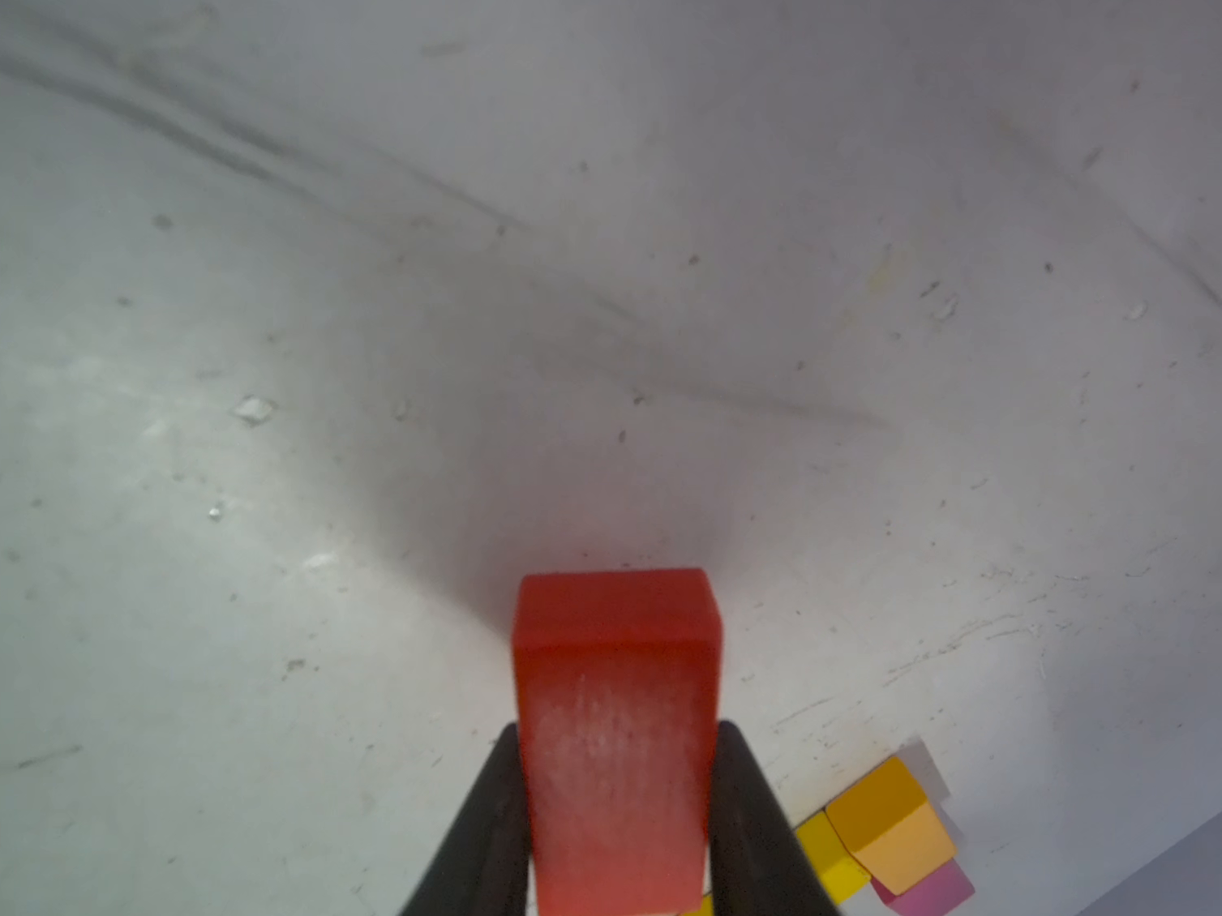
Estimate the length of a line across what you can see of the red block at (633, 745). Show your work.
True size ≈ 2.9 cm
Endpoints: (520, 750), (714, 742)
Apparent size = √((714 - 520)² + (750 - 742)²) = 194 px
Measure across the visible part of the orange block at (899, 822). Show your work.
True size ≈ 2.8 cm
Endpoints: (854, 856), (929, 802)
Apparent size = √((929 - 854)² + (856 - 802)²) = 92 px
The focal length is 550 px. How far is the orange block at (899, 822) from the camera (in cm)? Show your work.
Distance = focal length · true size / apparent size = 550 · 2.8 / 92 = 16.7 cm
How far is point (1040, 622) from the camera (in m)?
0.171
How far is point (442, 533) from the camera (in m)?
0.088
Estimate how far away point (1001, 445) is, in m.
0.123
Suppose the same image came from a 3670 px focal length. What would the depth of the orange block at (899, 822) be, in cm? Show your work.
Distance = focal length · true size / apparent size = 3670 · 2.8 / 92 = 111.7 cm
